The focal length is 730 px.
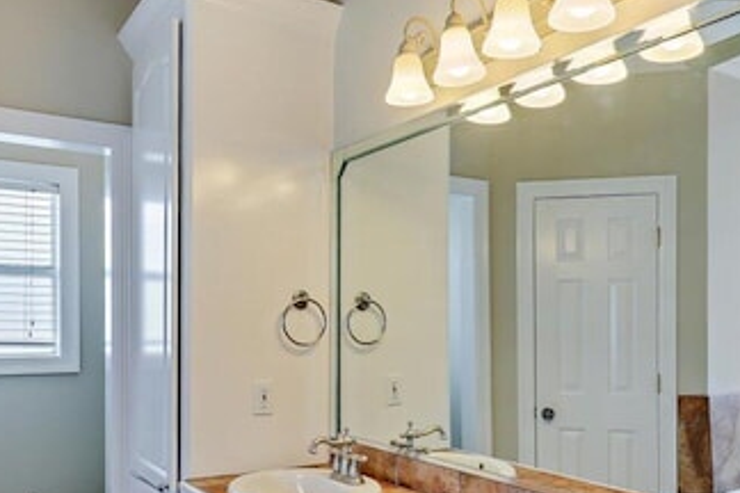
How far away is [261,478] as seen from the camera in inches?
83.1

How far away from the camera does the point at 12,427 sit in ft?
11.2

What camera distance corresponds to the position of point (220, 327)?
7.28 feet

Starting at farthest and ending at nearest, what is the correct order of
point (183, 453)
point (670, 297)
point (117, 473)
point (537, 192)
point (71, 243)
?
point (71, 243), point (117, 473), point (183, 453), point (537, 192), point (670, 297)

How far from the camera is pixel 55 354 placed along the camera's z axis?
141 inches

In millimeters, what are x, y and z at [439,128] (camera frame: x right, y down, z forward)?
(193, -315, 2055)

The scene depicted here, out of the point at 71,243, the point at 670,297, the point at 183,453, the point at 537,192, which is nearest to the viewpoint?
the point at 670,297

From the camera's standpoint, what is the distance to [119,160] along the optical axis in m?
2.76

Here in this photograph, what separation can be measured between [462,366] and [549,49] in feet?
2.67

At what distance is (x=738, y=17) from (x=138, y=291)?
1.97 meters

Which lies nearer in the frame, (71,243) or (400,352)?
(400,352)

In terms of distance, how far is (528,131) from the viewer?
1.78 meters

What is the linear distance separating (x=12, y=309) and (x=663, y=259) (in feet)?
10.2

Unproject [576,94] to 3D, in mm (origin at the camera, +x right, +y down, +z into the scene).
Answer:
(461, -331, 1669)

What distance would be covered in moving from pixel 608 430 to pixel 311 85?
148 cm

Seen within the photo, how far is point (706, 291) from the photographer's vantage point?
138 centimetres

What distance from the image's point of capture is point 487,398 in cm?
185

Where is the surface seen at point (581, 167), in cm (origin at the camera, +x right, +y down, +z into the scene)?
(48, -17, 167)

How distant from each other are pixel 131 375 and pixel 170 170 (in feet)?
2.62

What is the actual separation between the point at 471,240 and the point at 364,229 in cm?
51

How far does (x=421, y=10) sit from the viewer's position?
2.12m
